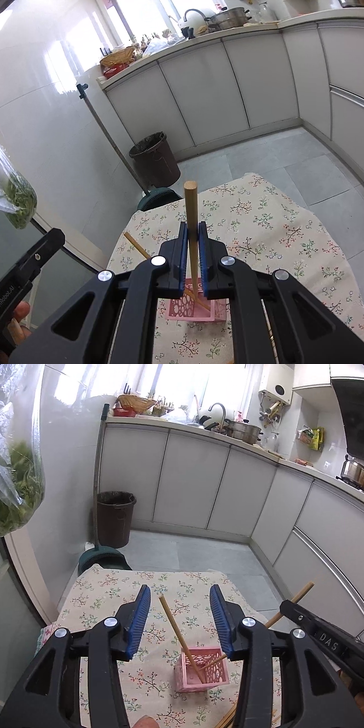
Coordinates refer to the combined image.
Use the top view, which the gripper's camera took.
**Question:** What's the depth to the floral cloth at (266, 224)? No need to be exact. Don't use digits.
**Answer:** Thirty-five centimetres

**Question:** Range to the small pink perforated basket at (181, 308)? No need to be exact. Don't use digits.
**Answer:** Twenty-four centimetres

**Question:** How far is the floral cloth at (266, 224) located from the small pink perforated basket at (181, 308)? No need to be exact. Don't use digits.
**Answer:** Twenty-five centimetres

